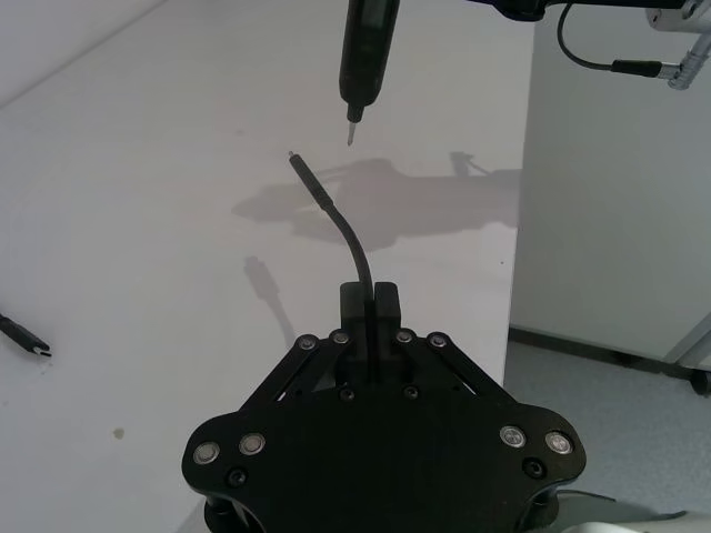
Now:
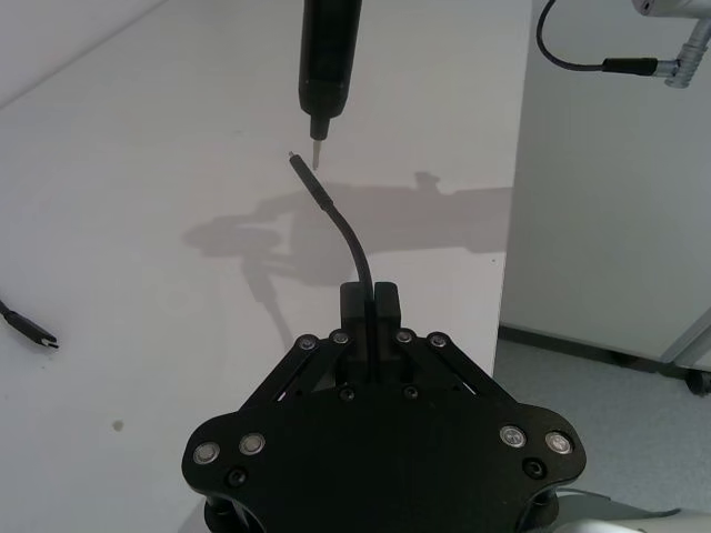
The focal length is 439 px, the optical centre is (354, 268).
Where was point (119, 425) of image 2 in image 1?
[119, 433]
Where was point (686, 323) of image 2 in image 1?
[690, 323]
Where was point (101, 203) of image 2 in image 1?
[98, 204]
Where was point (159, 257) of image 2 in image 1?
[157, 258]
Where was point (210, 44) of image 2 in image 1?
[209, 43]
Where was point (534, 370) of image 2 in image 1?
[537, 371]
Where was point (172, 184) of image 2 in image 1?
[171, 185]
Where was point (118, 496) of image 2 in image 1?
[114, 509]
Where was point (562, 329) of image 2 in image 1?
[565, 329]
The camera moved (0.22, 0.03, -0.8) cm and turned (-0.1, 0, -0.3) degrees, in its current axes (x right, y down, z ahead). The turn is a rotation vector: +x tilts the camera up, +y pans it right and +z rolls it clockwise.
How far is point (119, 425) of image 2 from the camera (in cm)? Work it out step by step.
Same point in image 1: (119, 433)
Lens distortion: small
With the camera's turn undone = (119, 433) rotated by (0.1, 0, 0.3) degrees = (118, 431)
Disparity in y = 431 - 425 = 6 px, too small to triangulate
Estimated depth ≈ 21.4 cm
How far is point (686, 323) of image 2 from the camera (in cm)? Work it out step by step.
Same point in image 1: (690, 323)
Lens distortion: small
With the camera's turn undone = (690, 323) rotated by (0.1, 0, 0.3) degrees = (690, 324)
Disparity in x = 690 - 686 = 4 px, too small to triangulate
Estimated depth ≈ 102.7 cm
